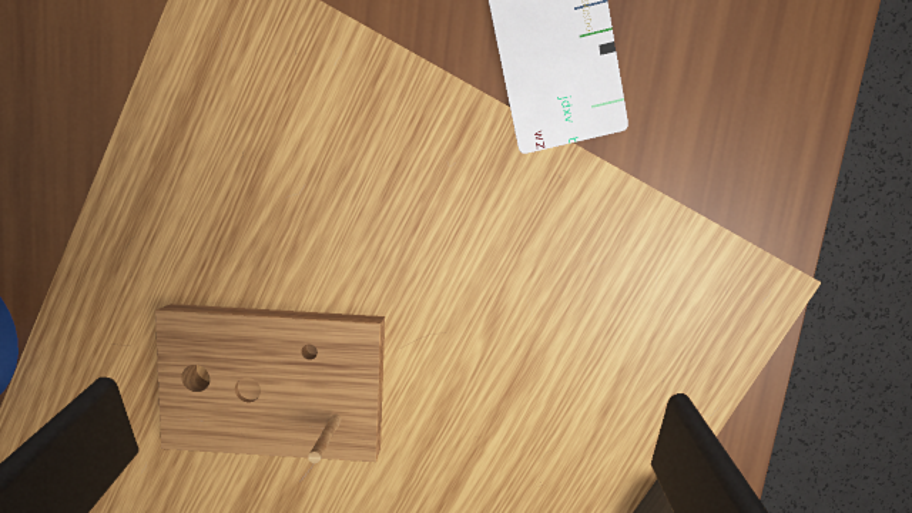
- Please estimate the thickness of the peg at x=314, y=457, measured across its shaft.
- about 0.6 centimeters
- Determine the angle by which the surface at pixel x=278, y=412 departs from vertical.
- about 90 degrees
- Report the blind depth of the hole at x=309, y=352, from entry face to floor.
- about 0.7 centimeters
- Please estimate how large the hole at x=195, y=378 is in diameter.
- about 1.5 centimeters
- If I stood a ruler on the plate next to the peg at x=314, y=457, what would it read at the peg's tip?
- about 3.4 centimeters
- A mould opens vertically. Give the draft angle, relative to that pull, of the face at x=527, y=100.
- about 90 degrees
